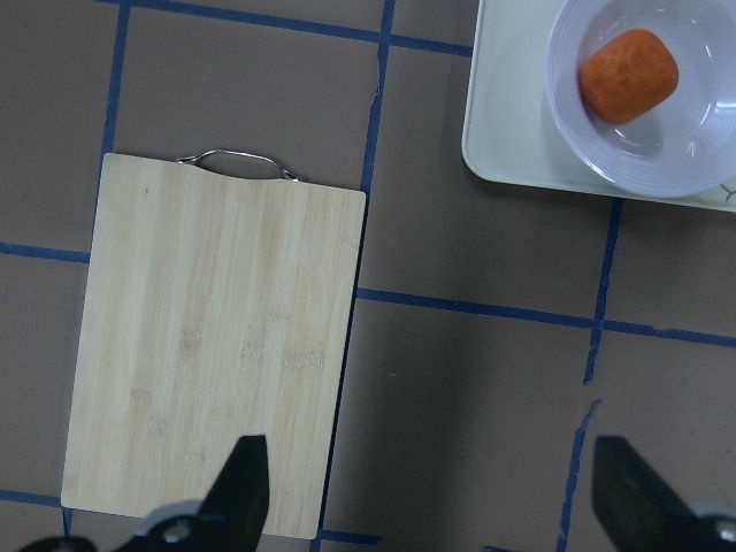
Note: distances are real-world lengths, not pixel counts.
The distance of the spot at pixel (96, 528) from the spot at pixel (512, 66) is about 0.59 m.
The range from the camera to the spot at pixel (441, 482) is 0.51 m.
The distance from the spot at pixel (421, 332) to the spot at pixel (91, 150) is 0.35 m.
